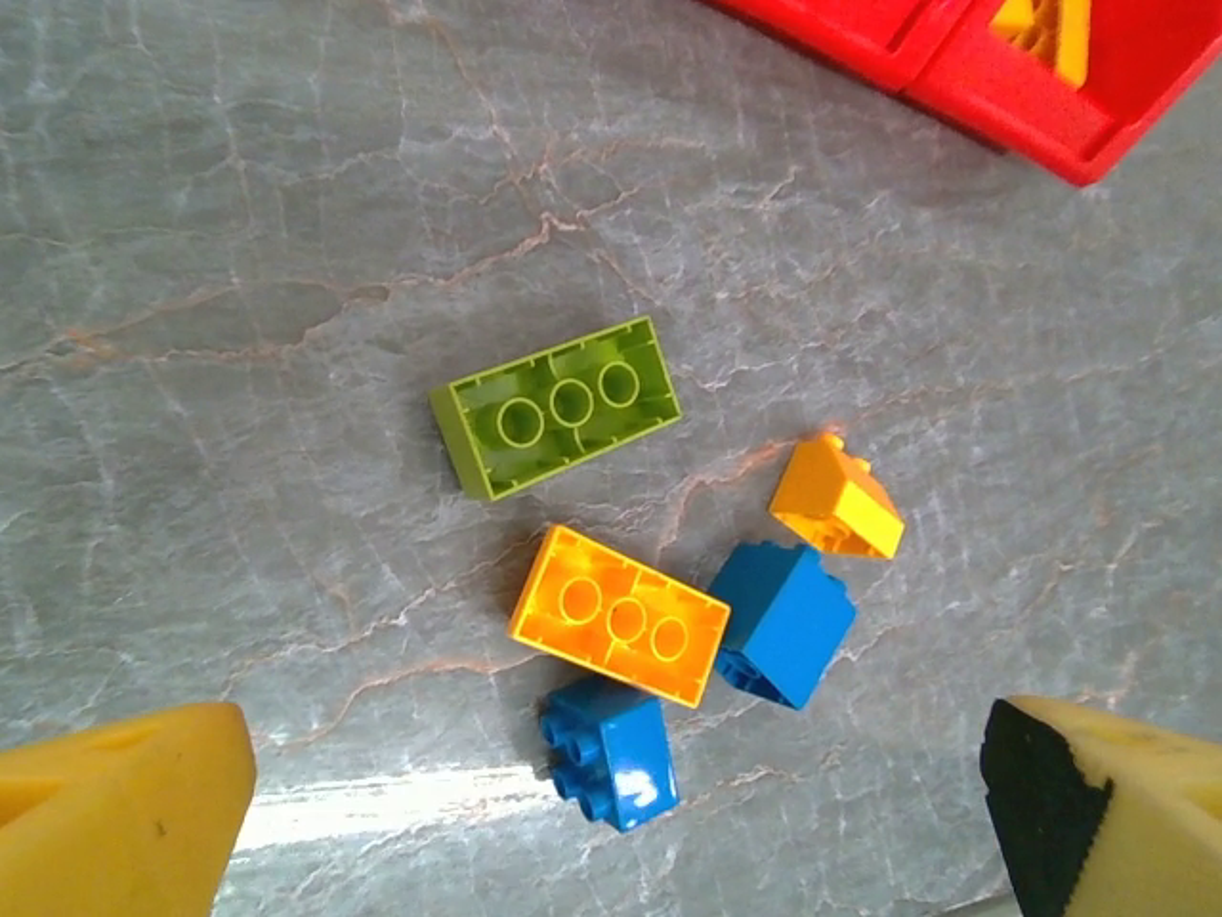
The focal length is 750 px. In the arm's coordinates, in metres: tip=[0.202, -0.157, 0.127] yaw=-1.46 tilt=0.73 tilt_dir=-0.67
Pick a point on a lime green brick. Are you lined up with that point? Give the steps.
Lime green brick: pixel (558, 404)
Where the gripper would land if lowered straight down: (371, 612)
Error right in the picture ≈ 0.050 m
Error up in the picture ≈ 0.056 m
Picture right, in the arm's axes = (cos(yaw), sin(yaw)) = (cos(-1.46), sin(-1.46)) = (0.111, -0.994)
Picture up, in the arm's axes = (-sin(yaw), cos(yaw)) = (0.994, 0.111)
Move = error right * picture right + error up * picture up = 0.050 * (0.111, -0.994) + 0.056 * (0.994, 0.111) = (0.061, -0.043) m
New position = tip + move = (0.202, -0.157) + (0.061, -0.043) = (0.263, -0.200) m
Distance to move = sqrt(0.061^2 + (-0.043)^2) = 0.075 m
Lined up (within 0.02 m)? 0.075 >= 0.02, so no
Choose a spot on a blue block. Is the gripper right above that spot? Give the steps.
Blue block: pixel (785, 623)
Where the gripper would land if lowered straight down: (371, 612)
Error right in the picture ≈ 0.115 m
Error up in the picture ≈ -0.010 m
Picture right, in the arm's axes = (cos(yaw), sin(yaw)) = (cos(-1.46), sin(-1.46)) = (0.111, -0.994)
Picture up, in the arm's axes = (-sin(yaw), cos(yaw)) = (0.994, 0.111)
Move = error right * picture right + error up * picture up = 0.115 * (0.111, -0.994) + (-0.010) * (0.994, 0.111) = (0.003, -0.115) m
New position = tip + move = (0.202, -0.157) + (0.003, -0.115) = (0.205, -0.272) m
Distance to move = sqrt(0.003^2 + (-0.115)^2) = 0.115 m
Lined up (within 0.02 m)? 0.115 >= 0.02, so no
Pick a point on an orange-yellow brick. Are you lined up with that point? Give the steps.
Orange-yellow brick: pixel (617, 616)
Where the gripper would land if lowered straight down: (371, 612)
Error right in the picture ≈ 0.064 m
Error up in the picture ≈ -0.004 m
Picture right, in the arm's axes = (cos(yaw), sin(yaw)) = (cos(-1.46), sin(-1.46)) = (0.111, -0.994)
Picture up, in the arm's axes = (-sin(yaw), cos(yaw)) = (0.994, 0.111)
Move = error right * picture right + error up * picture up = 0.064 * (0.111, -0.994) + (-0.004) * (0.994, 0.111) = (0.003, -0.064) m
New position = tip + move = (0.202, -0.157) + (0.003, -0.064) = (0.205, -0.221) m
Distance to move = sqrt(0.003^2 + (-0.064)^2) = 0.064 m
Lined up (within 0.02 m)? 0.064 >= 0.02, so no
